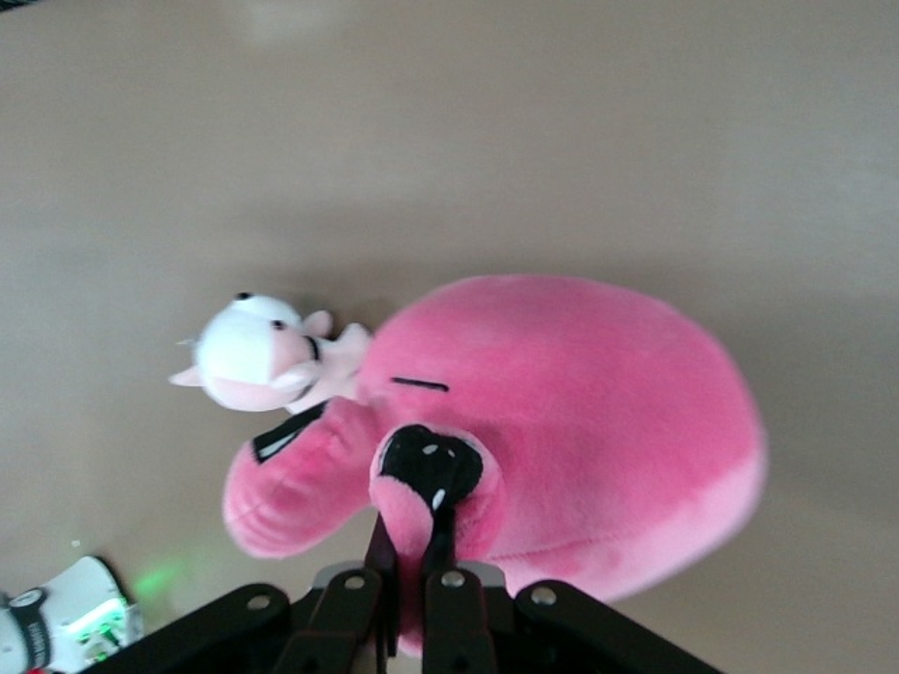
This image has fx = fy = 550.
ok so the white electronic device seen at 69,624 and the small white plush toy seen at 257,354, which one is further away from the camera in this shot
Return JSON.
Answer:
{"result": "white electronic device"}
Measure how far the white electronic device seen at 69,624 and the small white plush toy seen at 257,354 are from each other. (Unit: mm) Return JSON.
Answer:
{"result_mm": 799}
